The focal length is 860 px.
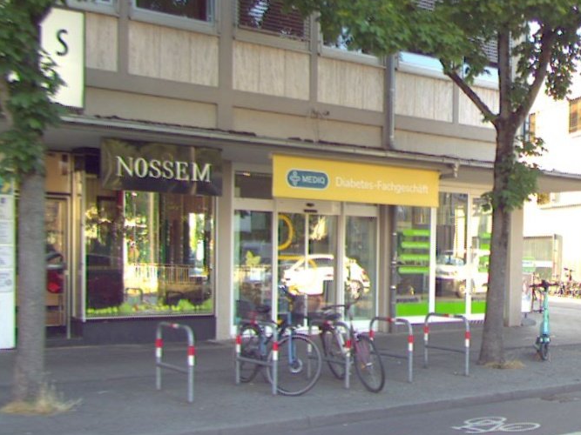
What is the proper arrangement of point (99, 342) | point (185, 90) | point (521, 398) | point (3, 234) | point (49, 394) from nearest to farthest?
point (49, 394)
point (521, 398)
point (99, 342)
point (185, 90)
point (3, 234)

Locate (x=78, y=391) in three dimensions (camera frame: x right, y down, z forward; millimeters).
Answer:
(-2291, 1856, 9709)

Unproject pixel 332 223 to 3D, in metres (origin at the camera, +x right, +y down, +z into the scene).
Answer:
(0.83, 0.12, 16.81)

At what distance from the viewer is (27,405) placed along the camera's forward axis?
8682mm

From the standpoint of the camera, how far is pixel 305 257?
1920cm

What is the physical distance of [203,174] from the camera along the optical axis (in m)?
13.1

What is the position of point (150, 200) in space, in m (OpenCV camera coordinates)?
(-2.85, -0.32, 18.45)

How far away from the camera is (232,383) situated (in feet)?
34.1

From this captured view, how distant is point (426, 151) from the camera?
14.9 metres

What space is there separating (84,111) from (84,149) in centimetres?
190

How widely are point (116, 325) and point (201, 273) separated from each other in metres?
3.67

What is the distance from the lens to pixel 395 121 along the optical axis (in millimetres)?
17032

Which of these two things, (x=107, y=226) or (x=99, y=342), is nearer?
(x=99, y=342)

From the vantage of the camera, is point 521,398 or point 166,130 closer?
point 521,398

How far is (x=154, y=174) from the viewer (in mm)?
12604

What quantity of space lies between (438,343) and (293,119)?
15.4 feet

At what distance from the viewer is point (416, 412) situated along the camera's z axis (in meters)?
9.10

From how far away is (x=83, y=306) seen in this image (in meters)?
14.9

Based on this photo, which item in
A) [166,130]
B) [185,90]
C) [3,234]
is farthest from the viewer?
[3,234]

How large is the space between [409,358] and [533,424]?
15.2ft

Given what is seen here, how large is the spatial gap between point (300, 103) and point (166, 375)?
6.49 meters

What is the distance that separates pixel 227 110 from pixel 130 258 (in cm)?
295

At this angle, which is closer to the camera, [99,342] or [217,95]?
[99,342]
